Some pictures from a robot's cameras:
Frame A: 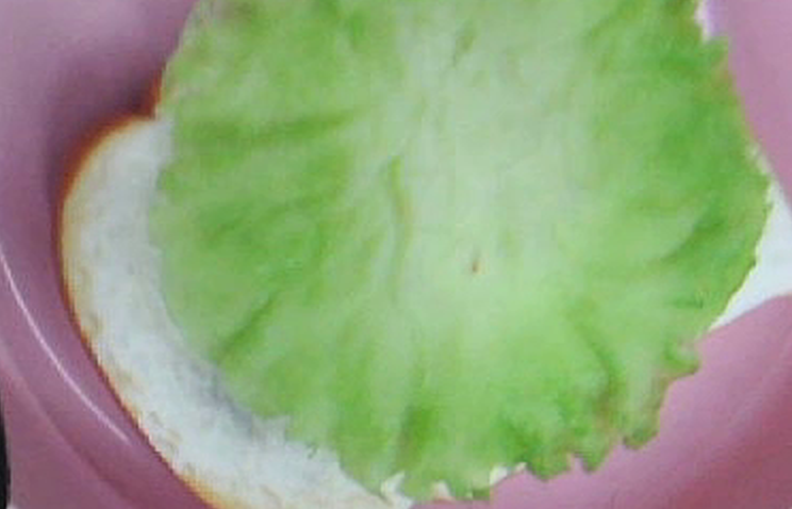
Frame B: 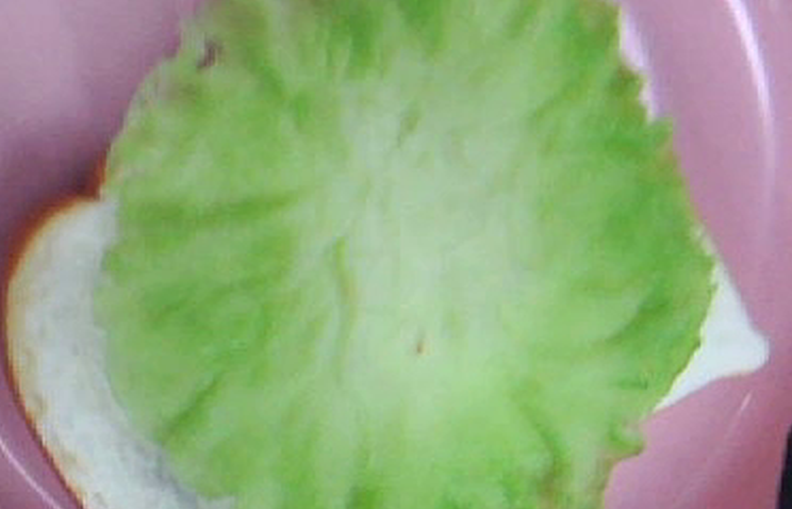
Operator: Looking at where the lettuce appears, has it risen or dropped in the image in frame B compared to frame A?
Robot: dropped
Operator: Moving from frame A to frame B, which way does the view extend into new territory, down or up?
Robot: up
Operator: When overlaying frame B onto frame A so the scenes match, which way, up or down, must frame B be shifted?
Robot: up
